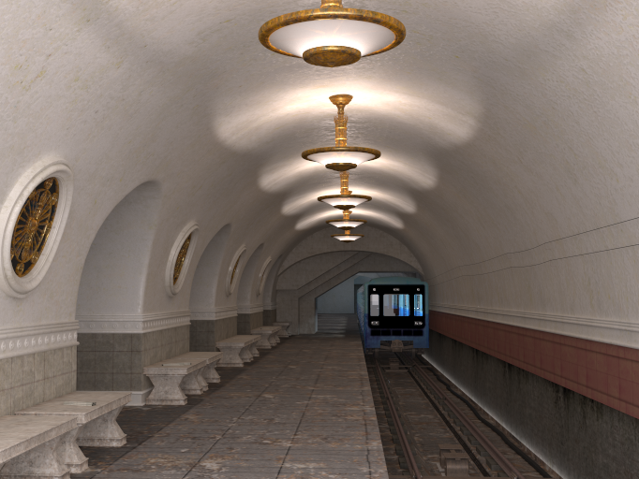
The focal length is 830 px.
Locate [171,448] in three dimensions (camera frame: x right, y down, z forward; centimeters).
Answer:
(-143, 203, 800)

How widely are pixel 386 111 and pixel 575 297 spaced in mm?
3435

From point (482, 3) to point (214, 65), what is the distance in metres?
2.70

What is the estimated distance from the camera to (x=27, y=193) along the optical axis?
6.41 m

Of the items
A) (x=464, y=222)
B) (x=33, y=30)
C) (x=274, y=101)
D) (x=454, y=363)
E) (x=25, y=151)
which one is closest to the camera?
(x=33, y=30)

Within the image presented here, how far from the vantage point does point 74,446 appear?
6.96 metres

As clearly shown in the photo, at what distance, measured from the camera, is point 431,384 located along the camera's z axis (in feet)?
73.7

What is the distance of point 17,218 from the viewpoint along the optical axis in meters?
6.57

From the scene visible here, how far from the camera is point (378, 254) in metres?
32.1

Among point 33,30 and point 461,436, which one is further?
point 461,436

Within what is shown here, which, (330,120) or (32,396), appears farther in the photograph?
(330,120)

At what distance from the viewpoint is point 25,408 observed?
23.3ft

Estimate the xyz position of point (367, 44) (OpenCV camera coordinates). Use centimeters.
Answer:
(32, -131, 559)

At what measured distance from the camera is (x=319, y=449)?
8.00 metres

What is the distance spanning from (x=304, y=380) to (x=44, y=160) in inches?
342

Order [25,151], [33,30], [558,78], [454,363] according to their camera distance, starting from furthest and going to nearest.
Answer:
1. [454,363]
2. [558,78]
3. [25,151]
4. [33,30]

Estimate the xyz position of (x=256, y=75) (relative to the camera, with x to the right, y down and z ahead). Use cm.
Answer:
(-68, -176, 890)

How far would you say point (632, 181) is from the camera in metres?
7.33

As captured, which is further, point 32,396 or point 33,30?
point 32,396

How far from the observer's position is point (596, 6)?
5677mm

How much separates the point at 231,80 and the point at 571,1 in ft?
12.9

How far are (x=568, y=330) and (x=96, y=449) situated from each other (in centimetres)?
602

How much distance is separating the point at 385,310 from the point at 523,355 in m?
14.7
